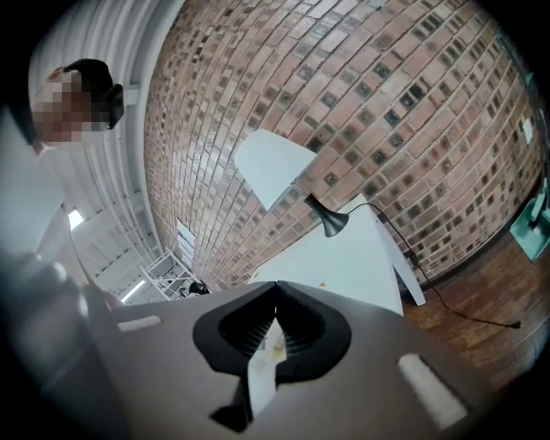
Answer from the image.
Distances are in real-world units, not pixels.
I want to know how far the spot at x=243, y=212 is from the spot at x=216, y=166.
Around 29 centimeters
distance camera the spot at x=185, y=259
Around 182 centimeters
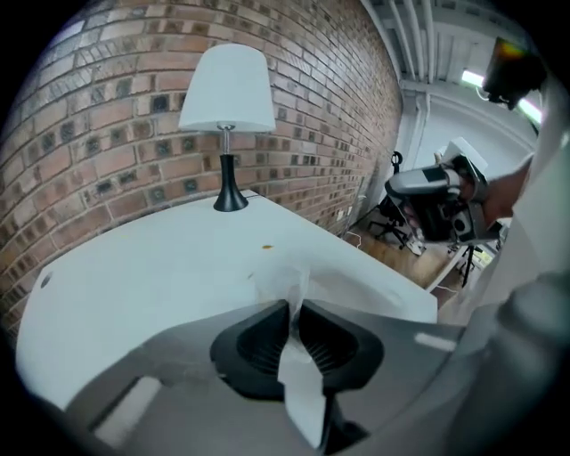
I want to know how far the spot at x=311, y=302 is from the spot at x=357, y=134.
Around 123 centimeters
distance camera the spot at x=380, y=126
Around 111 centimeters
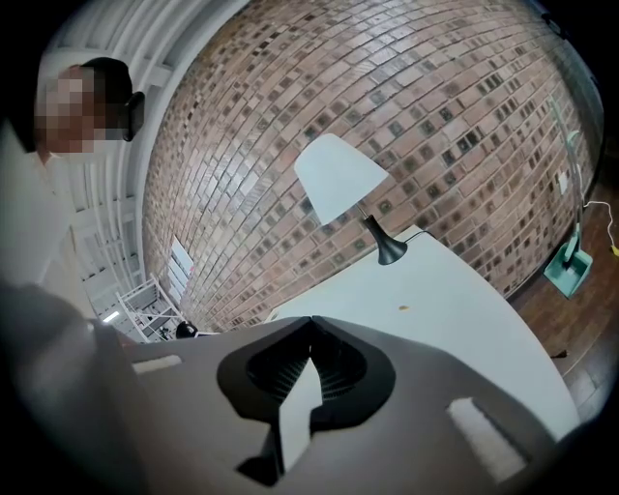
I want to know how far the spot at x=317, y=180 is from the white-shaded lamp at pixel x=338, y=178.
Around 5 centimeters
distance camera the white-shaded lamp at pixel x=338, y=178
Around 29 centimeters
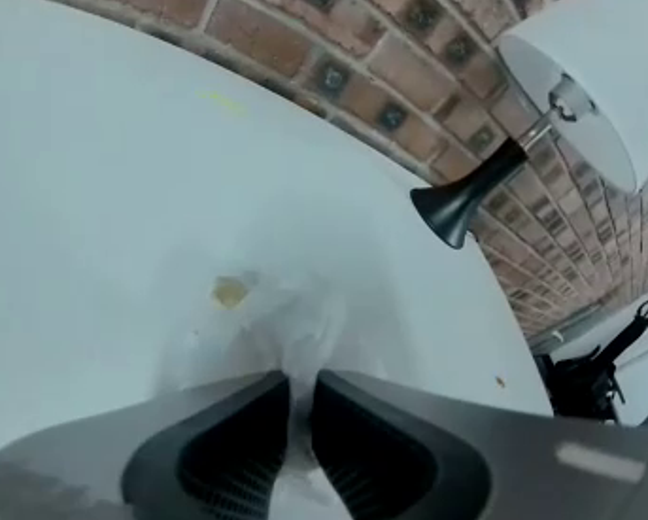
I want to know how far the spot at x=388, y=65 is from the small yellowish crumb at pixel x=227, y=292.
Around 32 centimeters
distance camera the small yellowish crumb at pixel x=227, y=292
Around 13 centimeters
